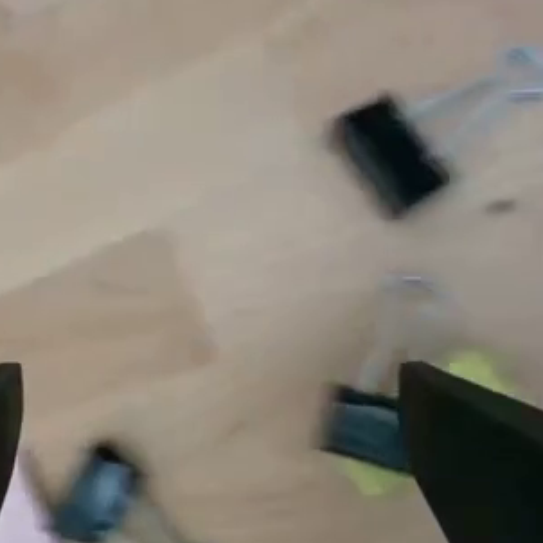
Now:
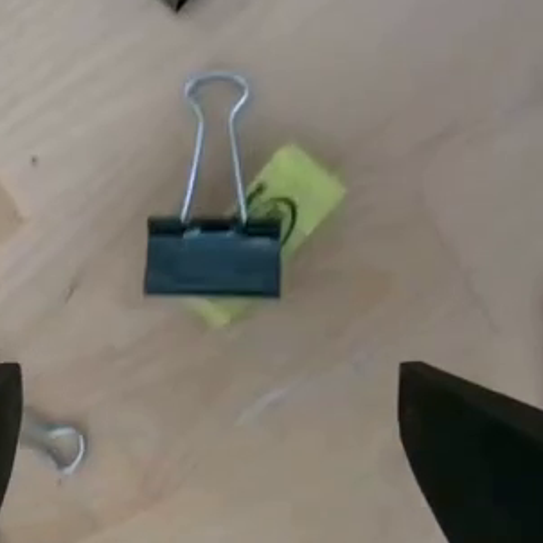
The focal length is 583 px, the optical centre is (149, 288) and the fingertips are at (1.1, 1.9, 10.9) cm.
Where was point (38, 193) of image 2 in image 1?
[233, 339]
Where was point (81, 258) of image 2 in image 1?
[253, 402]
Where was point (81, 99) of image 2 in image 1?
[290, 272]
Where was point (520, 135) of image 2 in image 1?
out of view
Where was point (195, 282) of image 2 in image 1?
[362, 449]
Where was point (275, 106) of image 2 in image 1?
[463, 315]
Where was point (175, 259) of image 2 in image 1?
[350, 424]
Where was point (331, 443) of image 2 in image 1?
out of view
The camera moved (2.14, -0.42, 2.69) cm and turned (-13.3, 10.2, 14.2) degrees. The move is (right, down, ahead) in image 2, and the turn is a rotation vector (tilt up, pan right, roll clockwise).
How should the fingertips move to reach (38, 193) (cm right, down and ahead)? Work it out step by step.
Match in image 1: (233, 339)
Lens distortion: small
Corrected for the turn = (233, 339) rotated by (13.3, -10.2, -14.2) degrees = (123, 195)
Shift in x = 123 - 38 = 85 px
Pixels from centre = 123 - 149 = -26 px
Depth = (focal length * move right - pixels from centre * move ahead) / shift = (583 * 2.14 - (-26) * 2.69) / 85 = (1247.62 - (-69.94)) / 85 = 1317.56 / 85 = 15.5 cm
Right of the camera = (x - centre x) * depth / focal length = (38 - 149) * 15.5 / 583 = -3.0 cm
Down from the camera = (y - centre y) * depth / focal length = (193 - 288) * 15.5 / 583 = -2.5 cm
From the fingertips = (right, down, depth) - fingertips = (-3.0, -2.5, 15.5) - (1.1, 1.9, 10.9) = (-4.1, -4.4, 4.6) cm
Between the fingers? no
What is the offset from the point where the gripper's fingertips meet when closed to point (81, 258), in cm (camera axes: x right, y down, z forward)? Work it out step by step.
Match in image 1: (253, 402)
Lens distortion: small
Corrected for the turn = (253, 402) rotated by (13.3, -10.2, -14.2) degrees = (155, 250)
Shift in x = 155 - 81 = 74 px
Pixels from centre = 155 - 149 = 6 px
Depth = (focal length * move right - pixels from centre * move ahead) / shift = (583 * 2.14 - 6 * 2.69) / 74 = (1247.62 - 16.14) / 74 = 1231.48 / 74 = 16.6 cm
Right of the camera = (x - centre x) * depth / focal length = (81 - 149) * 16.6 / 583 = -1.9 cm
Down from the camera = (y - centre y) * depth / focal length = (258 - 288) * 16.6 / 583 = -0.9 cm
From the fingertips = (right, down, depth) - fingertips = (-1.9, -0.9, 16.6) - (1.1, 1.9, 10.9) = (-3.0, -2.8, 5.7) cm
Between the fingers? no
